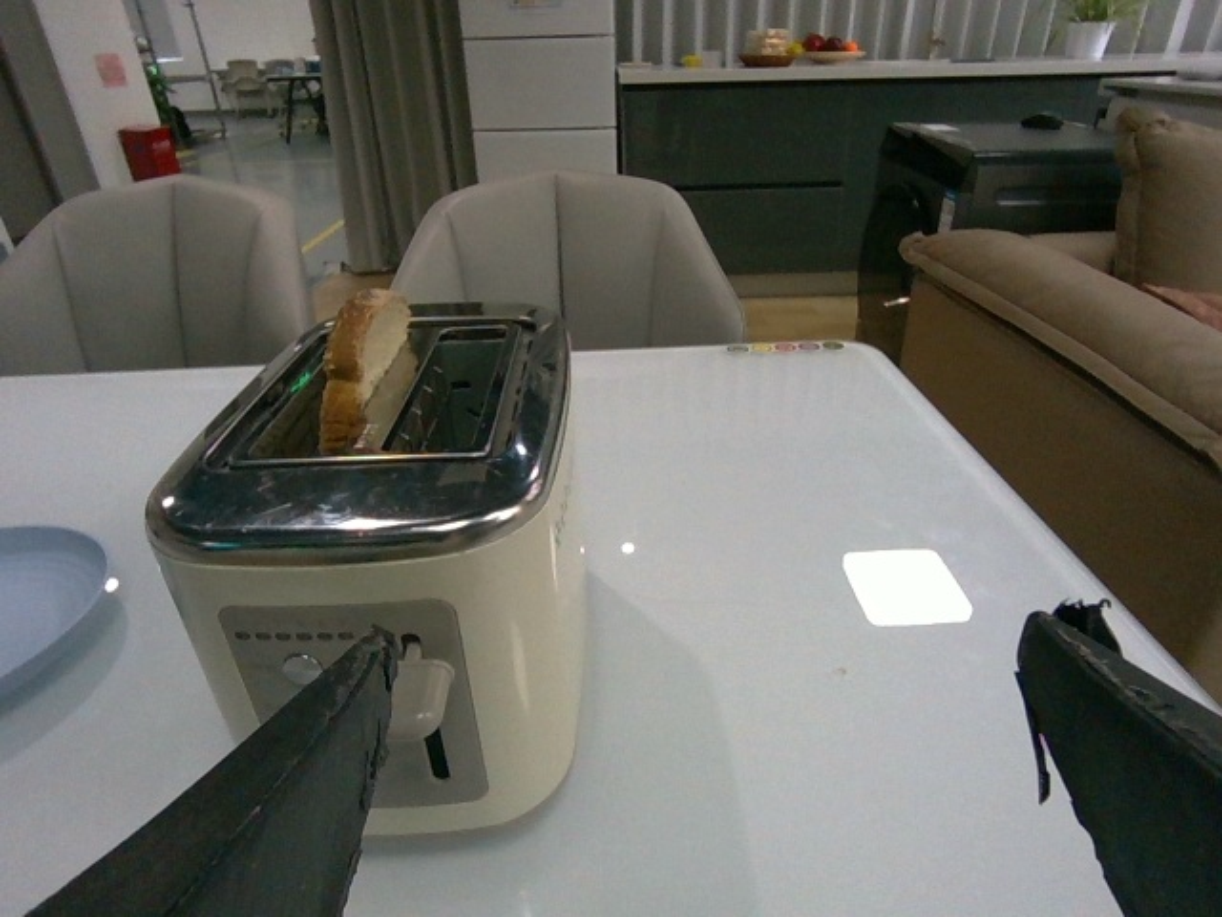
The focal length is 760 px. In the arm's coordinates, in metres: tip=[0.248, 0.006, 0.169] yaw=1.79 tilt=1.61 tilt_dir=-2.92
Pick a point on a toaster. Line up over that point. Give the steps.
Toaster: at (375, 574)
Going straight down, the gripper lands: below the picture
Error right in the picture ≈ -0.091 m
Error up in the picture ≈ 0.130 m
Picture right, in the arm's axes = (cos(yaw), sin(yaw)) = (cos(1.79), sin(1.79)) = (-0.217, 0.976)
Picture up, in the arm's axes = (-sin(yaw), cos(yaw)) = (-0.976, -0.217)
Move = error right * picture right + error up * picture up = -0.091 * (-0.217, 0.976) + 0.130 * (-0.976, -0.217) = (-0.107, -0.117) m
New position = tip + move = (0.248, 0.006) + (-0.107, -0.117) = (0.141, -0.111) m
Distance to move = sqrt((-0.107)^2 + (-0.117)^2) = 0.159 m
Lined up to begin with (within 0.02 m)? 0.159 >= 0.02, so no
